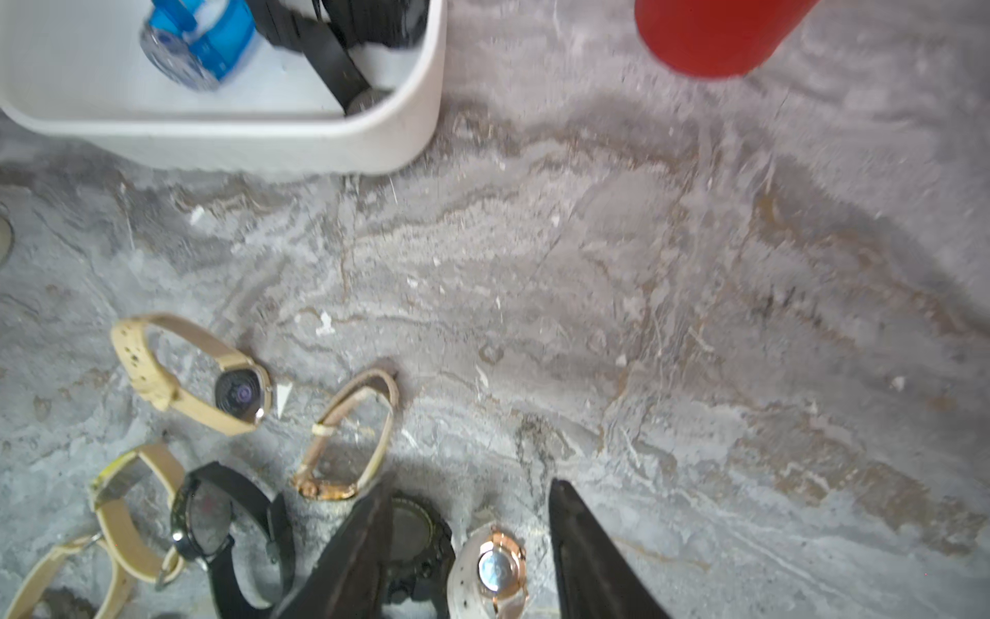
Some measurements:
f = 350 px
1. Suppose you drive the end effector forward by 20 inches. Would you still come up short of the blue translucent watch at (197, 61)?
no
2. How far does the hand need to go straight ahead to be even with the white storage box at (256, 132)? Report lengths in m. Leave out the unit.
0.119
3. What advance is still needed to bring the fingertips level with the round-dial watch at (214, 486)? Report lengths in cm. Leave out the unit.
6.4
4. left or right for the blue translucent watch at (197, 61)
left
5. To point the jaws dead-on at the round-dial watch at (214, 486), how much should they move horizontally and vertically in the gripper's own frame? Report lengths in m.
0.143 to the left; 0.079 down
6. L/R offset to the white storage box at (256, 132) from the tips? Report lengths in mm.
106 to the left
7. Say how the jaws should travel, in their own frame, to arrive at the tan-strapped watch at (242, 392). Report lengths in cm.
14.6 to the left; 5.3 down; 10.6 forward
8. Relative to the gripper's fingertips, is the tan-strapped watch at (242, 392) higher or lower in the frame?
higher
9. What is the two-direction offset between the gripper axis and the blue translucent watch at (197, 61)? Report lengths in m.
0.178 to the left; 0.119 up
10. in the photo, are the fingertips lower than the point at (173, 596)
no
